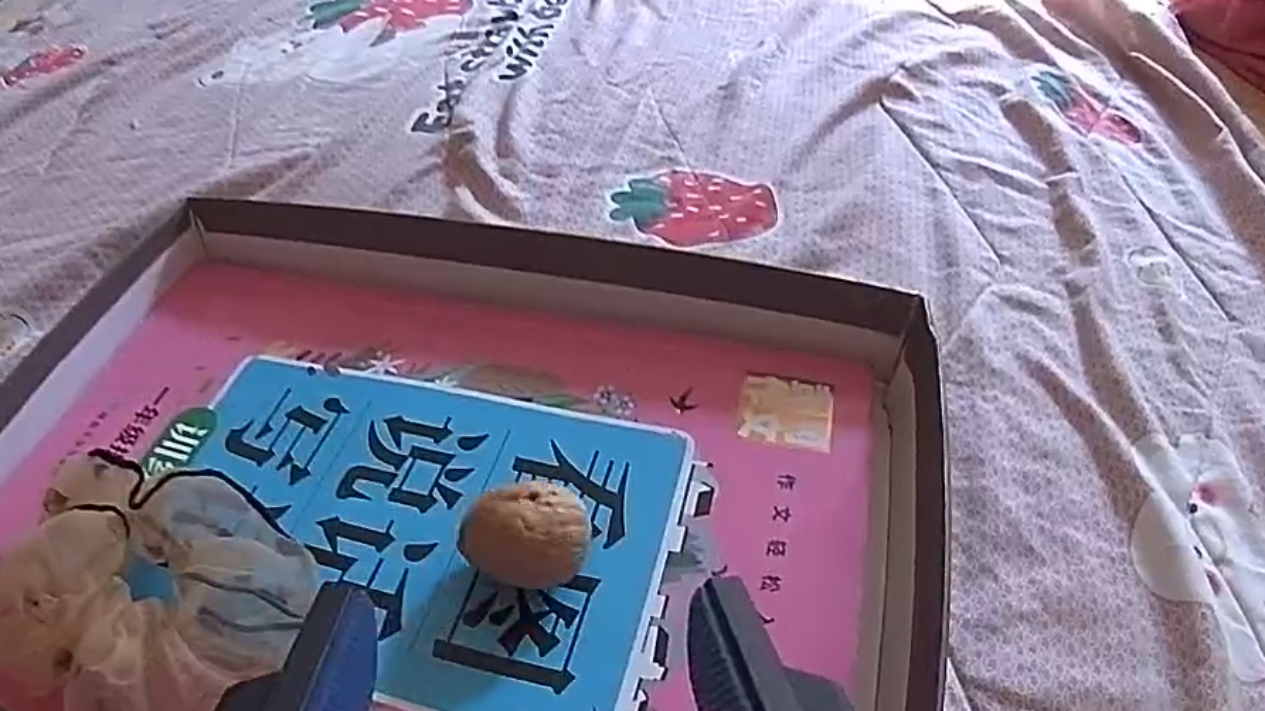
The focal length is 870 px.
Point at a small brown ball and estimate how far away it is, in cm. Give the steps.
Position in the image: (527, 536)
Edge pixels: (461, 531), (589, 540)
Span in the image = √((589 − 461)² + (540 − 531)²) = 128 px
Real span ≈ 3.5 cm
Distance from the camera = focal length × real span / span in the image = 870 × 3.5 / 128 = 23.8 cm
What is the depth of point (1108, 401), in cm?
27.5
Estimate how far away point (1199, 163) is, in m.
0.39
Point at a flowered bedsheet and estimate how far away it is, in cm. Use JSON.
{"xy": [1220, 592], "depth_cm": 21.0}
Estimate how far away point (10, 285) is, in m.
0.36
